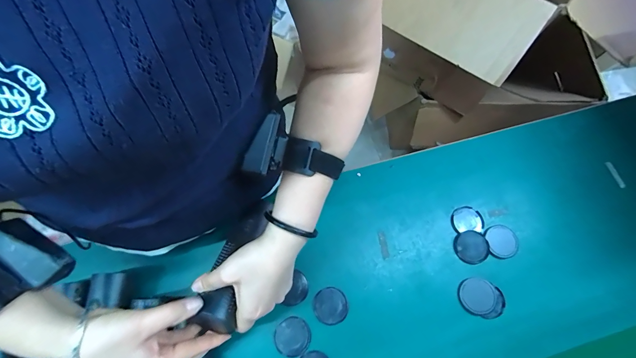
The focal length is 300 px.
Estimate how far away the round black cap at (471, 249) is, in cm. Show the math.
Edges: (453, 247), (489, 247)
Physical size ≈ 5.7 cm
Size in the image = 489 - 453 = 36 px
Depth = focal length × physical size / size in the image = 300 × 5.7 / 36 = 47.5 cm
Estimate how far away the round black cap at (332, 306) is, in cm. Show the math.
Edges: (330, 286), (330, 325)
Physical size ≈ 5.7 cm
Size in the image = 325 - 286 = 39 px
Depth = focal length × physical size / size in the image = 300 × 5.7 / 39 = 43.8 cm
